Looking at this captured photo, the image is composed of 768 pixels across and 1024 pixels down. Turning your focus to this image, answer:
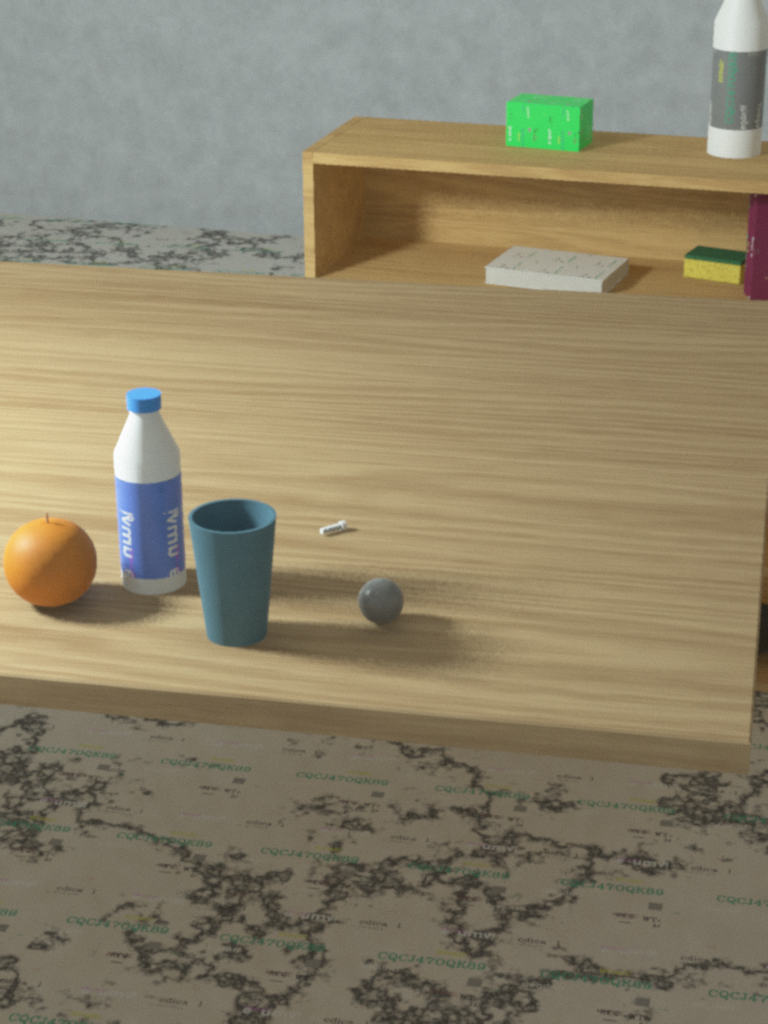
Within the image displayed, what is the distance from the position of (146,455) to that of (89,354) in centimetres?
69.1

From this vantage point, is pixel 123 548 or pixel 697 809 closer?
pixel 123 548

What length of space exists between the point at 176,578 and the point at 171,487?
0.290 ft

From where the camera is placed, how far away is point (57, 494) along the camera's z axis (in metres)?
2.019

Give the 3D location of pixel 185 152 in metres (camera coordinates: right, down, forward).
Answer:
(-0.529, -0.959, 5.395)

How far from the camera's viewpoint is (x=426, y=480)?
2.046m

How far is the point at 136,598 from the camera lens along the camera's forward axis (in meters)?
1.798

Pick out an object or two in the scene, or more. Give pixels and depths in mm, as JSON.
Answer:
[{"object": "bottle", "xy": [149, 499], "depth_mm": 1768}]

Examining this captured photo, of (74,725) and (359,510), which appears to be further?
(74,725)

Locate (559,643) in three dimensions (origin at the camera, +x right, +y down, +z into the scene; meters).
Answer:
(0.148, 0.111, 1.712)

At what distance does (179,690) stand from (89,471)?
0.491m

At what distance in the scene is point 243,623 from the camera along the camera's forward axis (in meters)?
1.699

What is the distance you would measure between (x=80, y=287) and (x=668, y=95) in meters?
2.637

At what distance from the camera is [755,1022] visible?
2312mm

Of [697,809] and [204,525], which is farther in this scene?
[697,809]

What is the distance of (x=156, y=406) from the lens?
5.757 feet

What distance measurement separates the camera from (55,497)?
2012mm

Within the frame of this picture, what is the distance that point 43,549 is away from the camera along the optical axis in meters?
1.742
